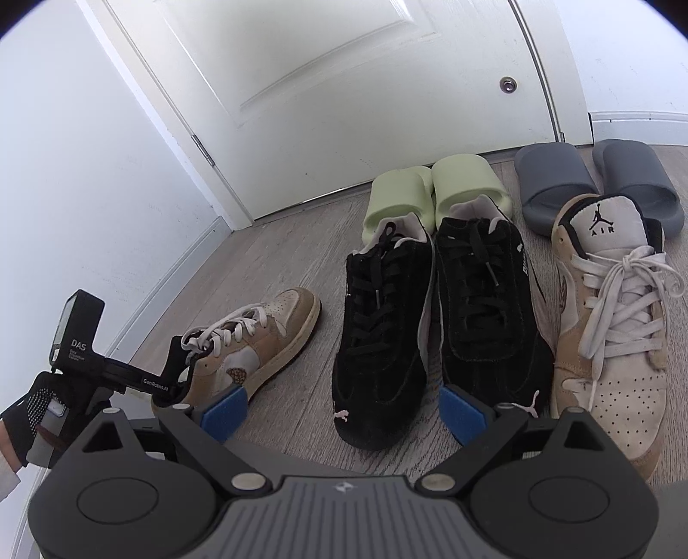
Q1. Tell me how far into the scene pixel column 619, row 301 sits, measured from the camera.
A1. I'd say 6.2 in.

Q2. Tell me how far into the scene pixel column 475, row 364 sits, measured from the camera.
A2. I'd say 8.6 in.

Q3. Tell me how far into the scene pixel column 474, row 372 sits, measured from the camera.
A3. I'd say 8.5 in.

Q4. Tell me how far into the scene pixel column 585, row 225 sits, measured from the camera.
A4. I'd say 7.3 in.

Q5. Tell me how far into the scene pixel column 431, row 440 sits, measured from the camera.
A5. I'd say 9.4 in.

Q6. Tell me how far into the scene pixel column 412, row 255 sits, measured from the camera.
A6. I'd say 11.0 in.

